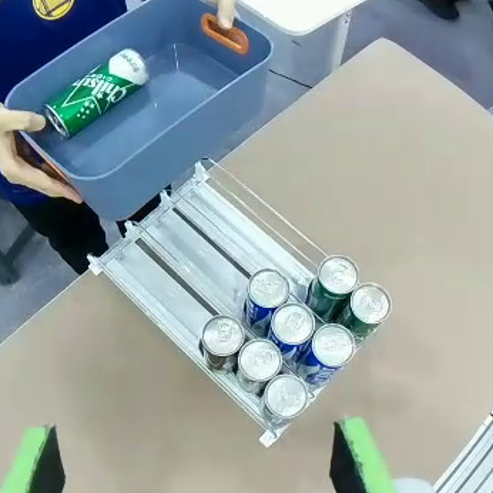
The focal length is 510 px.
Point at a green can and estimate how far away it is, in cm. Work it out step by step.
Pixel: (368, 309)
Endpoints: (348, 326), (383, 291)
Size in pixels = √((383 − 348)² + (326 − 291)²) = 49 px
Real size ≈ 6.1 cm
Distance from the camera = focal length × real size / size in pixels = 510 × 6.1 / 49 = 63.5 cm
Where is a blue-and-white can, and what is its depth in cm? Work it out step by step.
Pixel: (291, 321)
Endpoints: (279, 348), (303, 305)
Size in pixels = √((303 − 279)² + (348 − 305)²) = 49 px
Real size ≈ 5.7 cm
Distance from the camera = focal length × real size / size in pixels = 510 × 5.7 / 49 = 59.3 cm
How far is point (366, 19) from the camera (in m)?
2.22
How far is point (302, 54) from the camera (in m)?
2.14
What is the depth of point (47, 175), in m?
0.56
